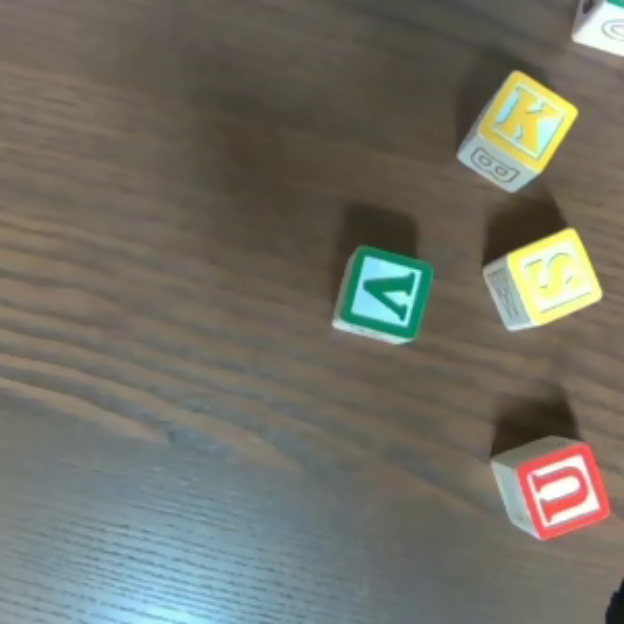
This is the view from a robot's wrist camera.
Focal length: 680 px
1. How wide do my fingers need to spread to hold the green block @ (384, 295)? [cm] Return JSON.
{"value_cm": 3.3}
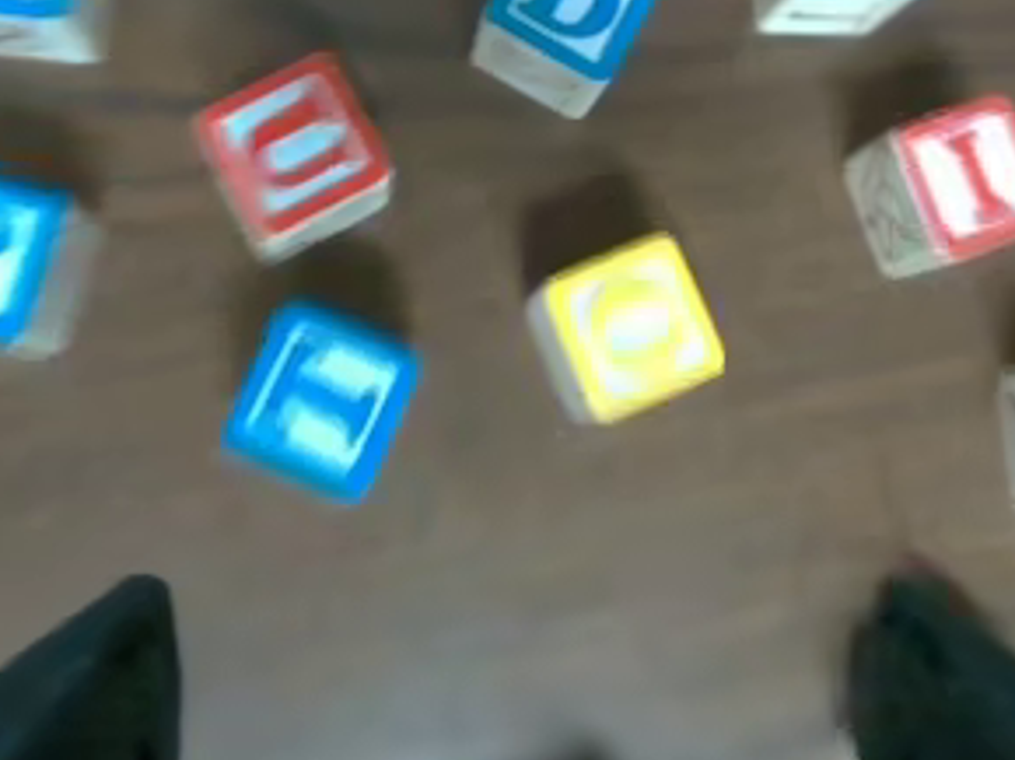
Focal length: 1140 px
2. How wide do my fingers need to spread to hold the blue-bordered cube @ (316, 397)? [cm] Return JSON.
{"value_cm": 3.2}
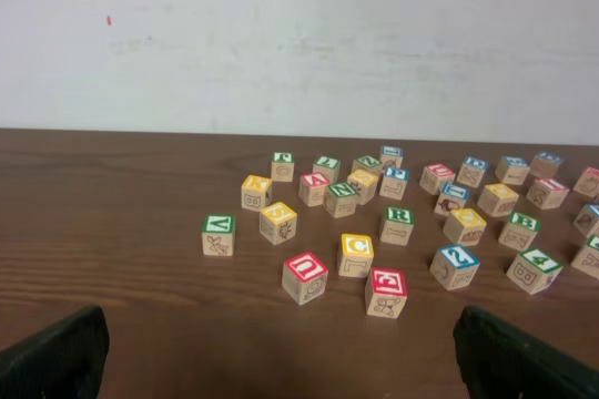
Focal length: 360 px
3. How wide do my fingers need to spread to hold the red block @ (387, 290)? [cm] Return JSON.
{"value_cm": 3.3}
